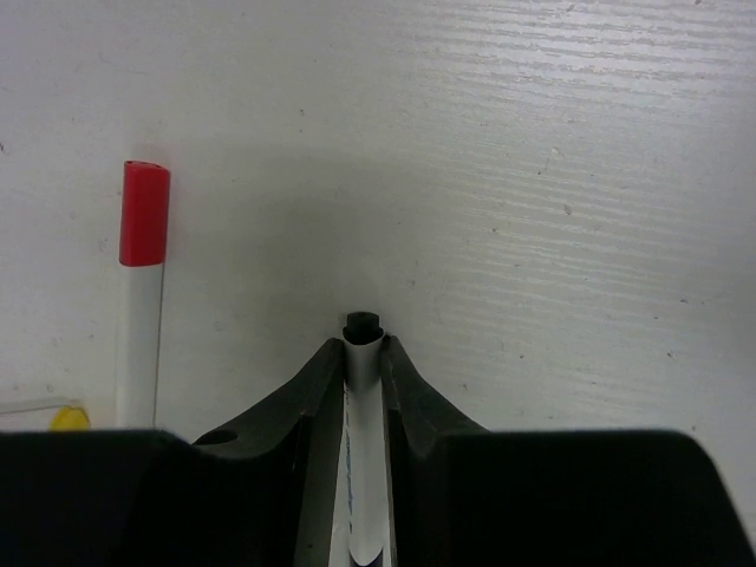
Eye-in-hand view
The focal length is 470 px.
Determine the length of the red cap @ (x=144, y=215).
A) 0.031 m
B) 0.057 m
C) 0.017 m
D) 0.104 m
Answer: A) 0.031 m
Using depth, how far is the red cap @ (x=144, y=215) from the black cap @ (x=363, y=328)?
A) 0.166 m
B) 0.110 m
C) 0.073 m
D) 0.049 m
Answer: C) 0.073 m
